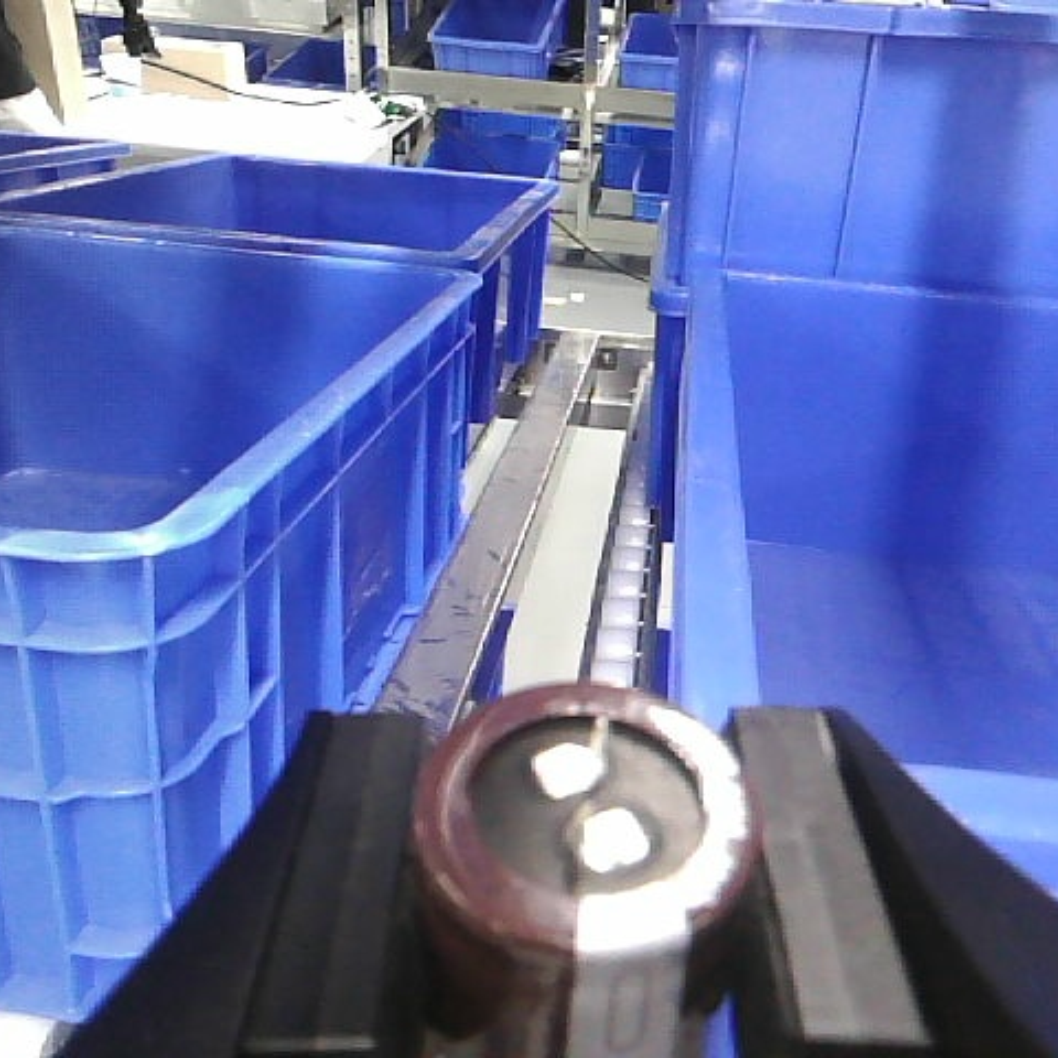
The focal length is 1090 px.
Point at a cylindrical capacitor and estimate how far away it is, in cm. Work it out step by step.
Location: (589, 838)
Edge pixels: (419, 871), (750, 871)
Size in pixels = 750 - 419 = 331 px
Real size ≈ 2.4 cm
Depth = focal length × real size / size in pixels = 1090 × 2.4 / 331 = 7.9 cm
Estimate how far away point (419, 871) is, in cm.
8.1
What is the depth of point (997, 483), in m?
0.64
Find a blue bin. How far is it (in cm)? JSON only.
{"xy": [56, 721], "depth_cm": 29.9}
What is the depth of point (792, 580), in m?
0.64
